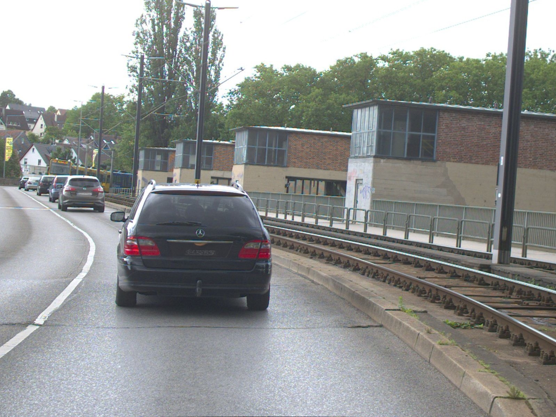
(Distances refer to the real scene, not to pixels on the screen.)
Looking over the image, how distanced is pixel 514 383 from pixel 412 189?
145 ft

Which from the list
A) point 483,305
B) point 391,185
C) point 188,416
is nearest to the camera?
point 188,416

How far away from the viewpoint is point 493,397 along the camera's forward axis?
318 inches

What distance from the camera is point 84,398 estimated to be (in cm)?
824

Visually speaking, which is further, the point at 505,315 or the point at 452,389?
the point at 505,315

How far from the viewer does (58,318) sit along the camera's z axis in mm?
12347

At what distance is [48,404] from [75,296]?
251 inches

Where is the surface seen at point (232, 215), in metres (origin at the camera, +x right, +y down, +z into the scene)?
(-0.49, 0.08, 12.93)

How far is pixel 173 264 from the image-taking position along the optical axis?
492 inches

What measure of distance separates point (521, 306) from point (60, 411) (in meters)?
8.52

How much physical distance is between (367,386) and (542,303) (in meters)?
6.70

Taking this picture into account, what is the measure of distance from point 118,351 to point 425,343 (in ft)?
9.13

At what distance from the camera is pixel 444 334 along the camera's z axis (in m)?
10.9

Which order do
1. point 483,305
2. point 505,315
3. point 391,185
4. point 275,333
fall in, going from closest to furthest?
1. point 275,333
2. point 505,315
3. point 483,305
4. point 391,185

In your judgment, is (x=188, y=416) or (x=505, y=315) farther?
(x=505, y=315)

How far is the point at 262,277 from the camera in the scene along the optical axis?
12575 mm

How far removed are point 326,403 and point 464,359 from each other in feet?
5.44

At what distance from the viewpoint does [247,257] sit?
1249 centimetres

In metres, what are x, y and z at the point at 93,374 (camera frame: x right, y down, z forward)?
(-1.43, 1.28, 9.24)

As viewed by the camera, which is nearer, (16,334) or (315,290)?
(16,334)

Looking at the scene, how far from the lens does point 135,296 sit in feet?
43.5

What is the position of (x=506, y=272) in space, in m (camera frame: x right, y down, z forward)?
(3.48, 0.98, 18.22)

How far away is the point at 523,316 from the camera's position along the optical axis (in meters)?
13.8
